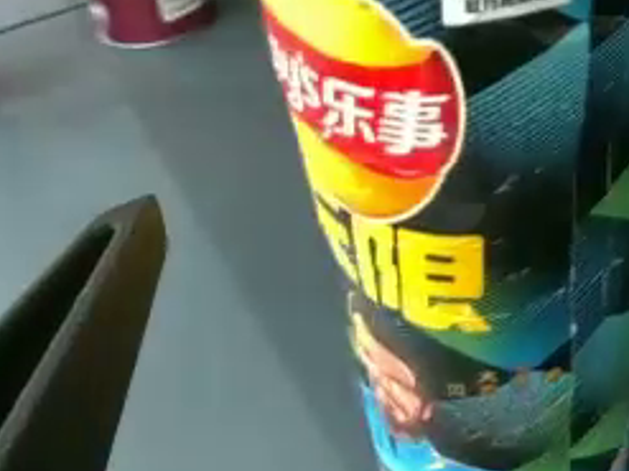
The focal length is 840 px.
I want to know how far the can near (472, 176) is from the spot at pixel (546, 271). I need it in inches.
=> It comes to 1.0 inches.
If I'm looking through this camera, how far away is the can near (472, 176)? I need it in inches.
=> The can near (472, 176) sits about 4.8 inches away.
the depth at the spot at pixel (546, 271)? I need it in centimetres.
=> Looks like 13.4 centimetres.
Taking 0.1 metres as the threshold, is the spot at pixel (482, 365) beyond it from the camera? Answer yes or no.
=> Yes
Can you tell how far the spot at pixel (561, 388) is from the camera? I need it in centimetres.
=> It's roughly 15.5 centimetres from the lens.
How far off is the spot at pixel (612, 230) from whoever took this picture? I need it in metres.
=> Estimated at 0.133 metres.
